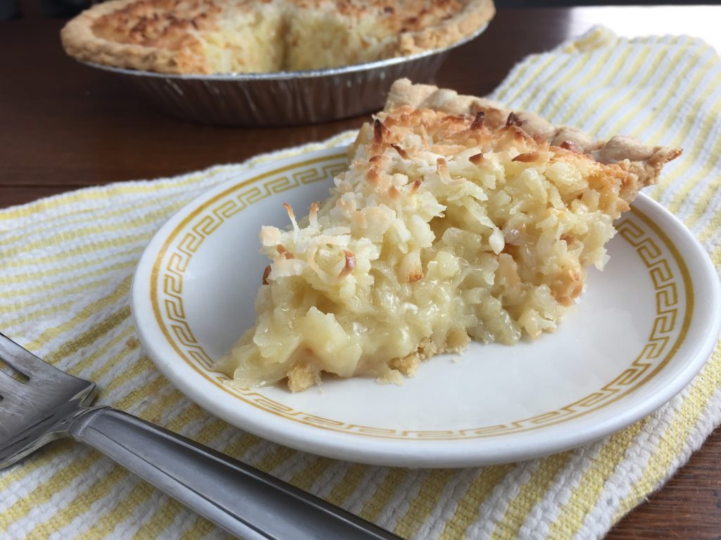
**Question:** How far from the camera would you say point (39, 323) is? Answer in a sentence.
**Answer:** Looking through the camera, point (39, 323) is about 16.1 in away.

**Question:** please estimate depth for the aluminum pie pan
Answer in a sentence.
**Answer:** The image puts the aluminum pie pan at a depth of 21.1 in.

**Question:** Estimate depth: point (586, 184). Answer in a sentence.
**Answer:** From the lens, point (586, 184) is about 15.1 in away.

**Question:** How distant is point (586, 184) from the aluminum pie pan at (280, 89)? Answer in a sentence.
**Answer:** The 3D distance between the aluminum pie pan at (280, 89) and point (586, 184) comes to 8.0 in.

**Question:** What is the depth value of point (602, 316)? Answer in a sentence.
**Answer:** The distance between the lens and point (602, 316) is 14.9 in.

